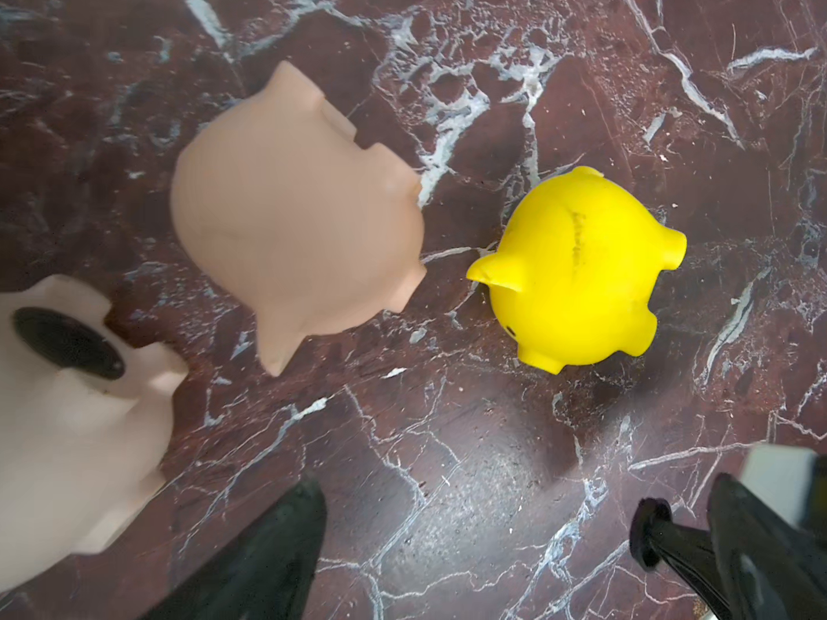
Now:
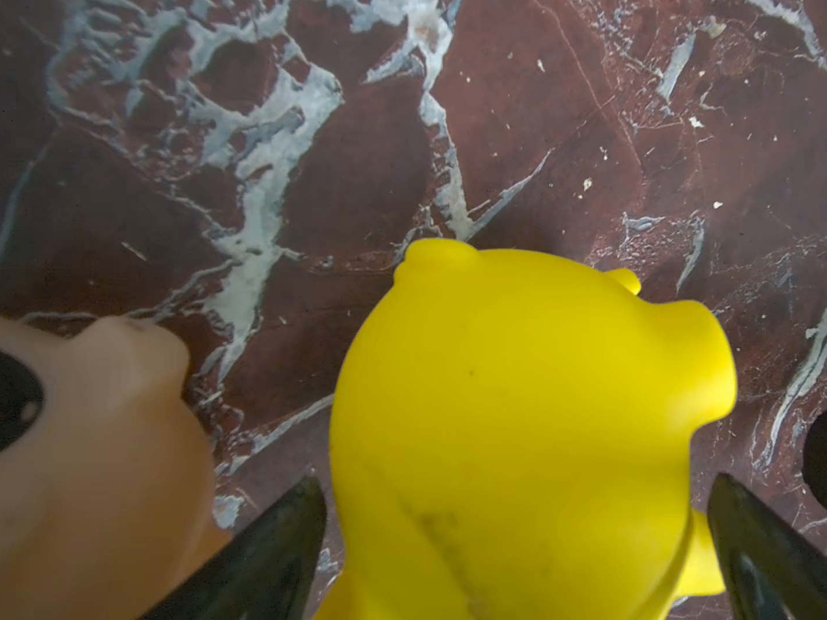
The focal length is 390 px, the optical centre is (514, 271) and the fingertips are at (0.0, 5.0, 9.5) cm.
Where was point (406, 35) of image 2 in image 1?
[522, 86]
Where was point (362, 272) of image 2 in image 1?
[483, 190]
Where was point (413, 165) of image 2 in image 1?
[515, 144]
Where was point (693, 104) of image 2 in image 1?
[662, 148]
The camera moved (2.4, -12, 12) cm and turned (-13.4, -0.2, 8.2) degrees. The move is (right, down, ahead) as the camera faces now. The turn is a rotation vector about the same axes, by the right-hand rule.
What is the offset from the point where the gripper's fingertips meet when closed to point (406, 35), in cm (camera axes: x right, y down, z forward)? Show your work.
Same point in image 1: (522, 86)
Lens distortion: small
With the camera's turn undone = (522, 86) rotated by (13.4, 0.2, -8.2) degrees = (487, -41)
Parallax in x = 487 - 406 = 81 px
Pixels from centre = 487 - 514 = -27 px
Depth = (focal length * move right - pixels from centre * move ahead) / parallax = (390 * 2.4 - (-27) * 12) / 81 = (936 - (-324)) / 81 = 1260 / 81 = 15.6 cm
Right of the camera ~ -4.3 cm
Down from the camera ~ -8.9 cm
From the fingertips = (right, down, depth) - fingertips = (-4.3, -8.9, 15.6) - (0.0, 5.0, 9.5) = (-4.3, -13.9, 6.1) cm
Would the fingertips close on that exact spot? no
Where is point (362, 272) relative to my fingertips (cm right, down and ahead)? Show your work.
Same point in image 1: (483, 190)
Lens distortion: small
With the camera's turn undone = (483, 190) rotated by (13.4, 0.2, -8.2) degrees = (463, 94)
Parallax in y = 94 - 272 = -178 px
Pixels from centre = 94 - 271 = -177 px
Depth = (focal length * move down - pixels from centre * move ahead) / parallax = (390 * (-12) - (-177) * 12) / (-178) = (-4680 - (-2124)) / (-178) = -2556 / (-178) = 14.4 cm
Right of the camera = (x - centre x) * depth / focal length = (362 - 514) * 14.4 / 390 = -5.6 cm
Down from the camera = (y - centre y) * depth / focal length = (272 - 271) * 14.4 / 390 = 0.0 cm
From the fingertips = (right, down, depth) - fingertips = (-5.6, 0.0, 14.4) - (0.0, 5.0, 9.5) = (-5.6, -5.0, 4.9) cm
Would the fingertips close on that exact spot? no
